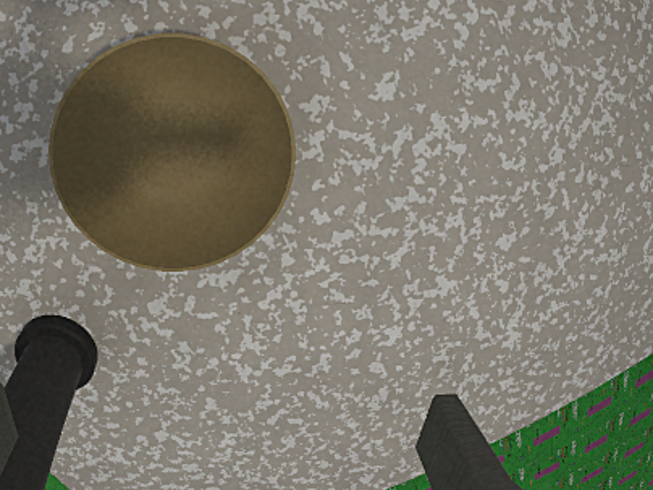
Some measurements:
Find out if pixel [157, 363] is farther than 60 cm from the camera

no

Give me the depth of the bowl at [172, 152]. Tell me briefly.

The distance between the lens and the bowl at [172, 152] is 38.7 cm.

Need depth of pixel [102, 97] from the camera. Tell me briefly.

The distance from the camera to pixel [102, 97] is 34.0 cm.

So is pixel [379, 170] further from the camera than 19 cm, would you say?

yes

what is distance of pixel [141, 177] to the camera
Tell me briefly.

Pixel [141, 177] lies at roughly 38.9 cm from the camera.

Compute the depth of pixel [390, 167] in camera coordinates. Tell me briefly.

The distance between the lens and pixel [390, 167] is 43.6 cm.

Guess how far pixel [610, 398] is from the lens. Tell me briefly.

The estimated depth of pixel [610, 398] from the camera is 161.5 cm.

